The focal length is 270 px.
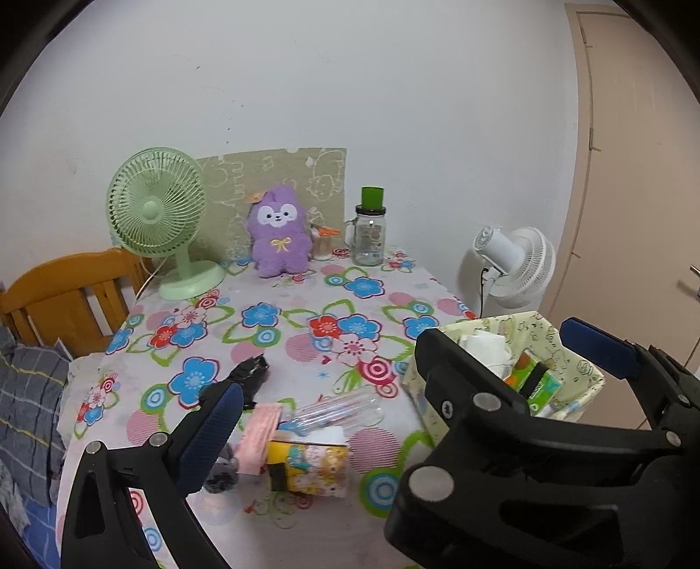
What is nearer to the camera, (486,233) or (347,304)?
(347,304)

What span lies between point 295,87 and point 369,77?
19.5 cm

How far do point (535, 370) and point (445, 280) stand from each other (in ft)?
2.276

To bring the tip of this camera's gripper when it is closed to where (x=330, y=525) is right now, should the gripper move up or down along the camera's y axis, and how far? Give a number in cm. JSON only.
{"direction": "down", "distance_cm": 16.7}

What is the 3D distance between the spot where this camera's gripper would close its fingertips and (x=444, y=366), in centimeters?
6.1

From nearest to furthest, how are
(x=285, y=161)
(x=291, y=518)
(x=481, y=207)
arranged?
(x=291, y=518) → (x=285, y=161) → (x=481, y=207)

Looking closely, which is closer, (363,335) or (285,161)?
(363,335)

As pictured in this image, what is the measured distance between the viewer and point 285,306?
493mm

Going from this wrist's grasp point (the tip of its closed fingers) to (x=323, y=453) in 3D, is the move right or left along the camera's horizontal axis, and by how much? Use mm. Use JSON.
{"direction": "left", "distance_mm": 26}

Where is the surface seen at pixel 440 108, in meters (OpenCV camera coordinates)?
(0.257, -0.579, 0.604)

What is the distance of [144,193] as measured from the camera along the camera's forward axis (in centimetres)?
33.6

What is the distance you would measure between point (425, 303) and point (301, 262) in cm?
28.9

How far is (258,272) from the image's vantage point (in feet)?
1.944

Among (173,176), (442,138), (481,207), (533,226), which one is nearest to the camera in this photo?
(173,176)

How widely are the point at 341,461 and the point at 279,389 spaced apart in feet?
0.476

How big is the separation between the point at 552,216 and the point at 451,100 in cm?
73.9

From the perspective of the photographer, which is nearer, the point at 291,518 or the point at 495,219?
the point at 291,518

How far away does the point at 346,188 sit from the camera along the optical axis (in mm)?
677

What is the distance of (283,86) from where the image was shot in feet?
1.576

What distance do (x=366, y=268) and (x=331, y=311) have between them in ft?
0.654

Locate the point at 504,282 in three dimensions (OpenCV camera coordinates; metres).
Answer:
(0.490, -0.075, 0.770)

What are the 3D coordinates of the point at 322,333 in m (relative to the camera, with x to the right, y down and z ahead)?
(-0.048, 0.045, 0.428)

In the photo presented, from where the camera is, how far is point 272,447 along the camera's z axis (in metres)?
0.215

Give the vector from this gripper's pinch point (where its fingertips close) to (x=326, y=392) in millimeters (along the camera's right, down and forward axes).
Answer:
(-33, 76, 198)

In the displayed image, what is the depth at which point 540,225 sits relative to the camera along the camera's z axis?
94.3cm

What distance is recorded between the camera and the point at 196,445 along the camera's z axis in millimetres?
66

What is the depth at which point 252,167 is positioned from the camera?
57.6 centimetres
